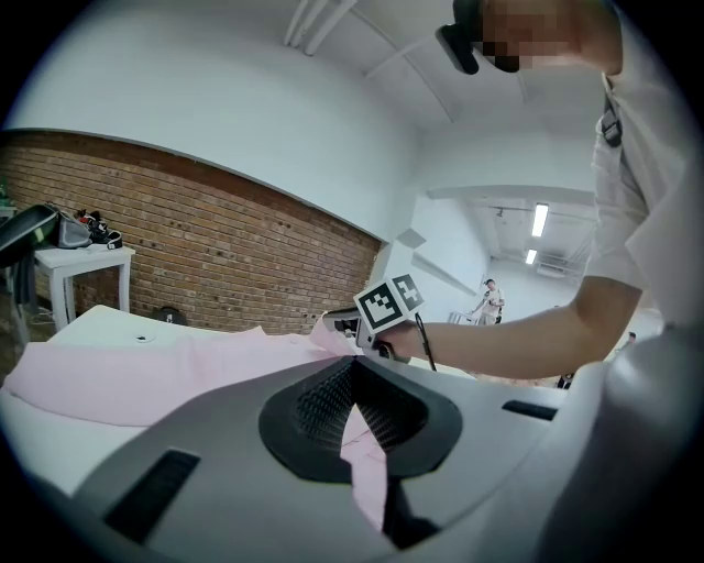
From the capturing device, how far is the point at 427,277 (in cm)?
276.3

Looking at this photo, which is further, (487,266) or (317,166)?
(487,266)

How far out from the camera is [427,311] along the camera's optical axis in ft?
10.178

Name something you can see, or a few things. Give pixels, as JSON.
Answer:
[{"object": "pink cloth", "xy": [362, 450]}]

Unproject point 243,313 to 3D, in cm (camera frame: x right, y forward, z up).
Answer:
(-90.1, 121.4, -30.0)

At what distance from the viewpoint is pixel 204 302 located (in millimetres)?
1008

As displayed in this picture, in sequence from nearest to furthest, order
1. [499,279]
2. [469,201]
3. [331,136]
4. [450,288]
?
[331,136] < [469,201] < [450,288] < [499,279]

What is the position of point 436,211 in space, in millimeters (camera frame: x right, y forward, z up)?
(1299, 2353, 1036)

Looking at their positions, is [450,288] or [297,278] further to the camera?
[450,288]

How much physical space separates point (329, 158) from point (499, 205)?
340.7 centimetres

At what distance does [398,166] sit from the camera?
166.5 centimetres

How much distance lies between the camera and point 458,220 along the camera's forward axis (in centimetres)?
289.9

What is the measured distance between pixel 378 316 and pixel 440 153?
226.2 centimetres

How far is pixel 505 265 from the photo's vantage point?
4601 mm

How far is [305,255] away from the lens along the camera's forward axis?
4.698 feet

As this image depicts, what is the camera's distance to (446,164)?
1511 millimetres

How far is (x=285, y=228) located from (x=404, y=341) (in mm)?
1314

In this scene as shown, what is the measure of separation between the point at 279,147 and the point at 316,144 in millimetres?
300
